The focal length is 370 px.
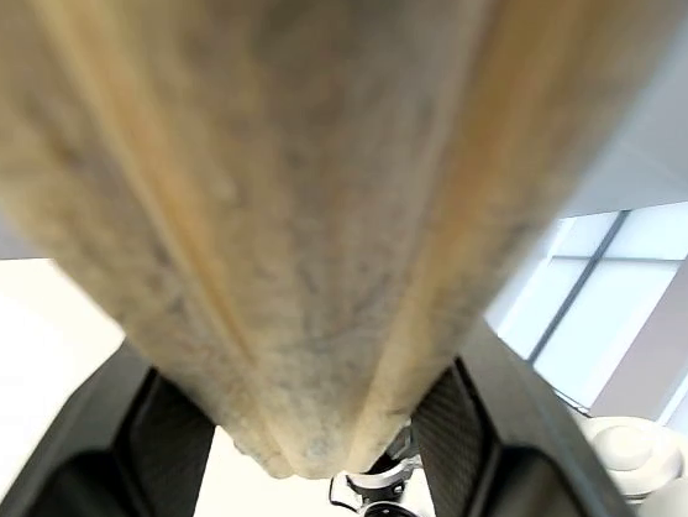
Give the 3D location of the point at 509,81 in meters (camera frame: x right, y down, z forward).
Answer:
(0.016, -0.017, 0.038)

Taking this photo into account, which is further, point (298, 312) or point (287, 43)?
point (298, 312)

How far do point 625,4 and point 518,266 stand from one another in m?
0.030

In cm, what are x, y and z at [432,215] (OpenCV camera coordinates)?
(1.1, -0.5, 4.6)

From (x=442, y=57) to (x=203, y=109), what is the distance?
23mm

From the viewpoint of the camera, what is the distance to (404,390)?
66mm

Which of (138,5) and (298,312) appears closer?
(138,5)

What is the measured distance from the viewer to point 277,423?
0.074m

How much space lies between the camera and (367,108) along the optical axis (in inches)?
1.44

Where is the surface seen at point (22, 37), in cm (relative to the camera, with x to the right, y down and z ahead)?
(-2.8, -1.9, 3.2)

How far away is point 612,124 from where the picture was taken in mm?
41

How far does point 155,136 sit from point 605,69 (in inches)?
1.76

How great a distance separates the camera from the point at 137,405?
0.188 feet

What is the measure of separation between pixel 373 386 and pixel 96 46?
0.196 feet

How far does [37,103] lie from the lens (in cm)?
3.5

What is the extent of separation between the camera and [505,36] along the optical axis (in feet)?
0.117

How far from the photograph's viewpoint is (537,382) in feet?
0.199

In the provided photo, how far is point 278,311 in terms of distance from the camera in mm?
53
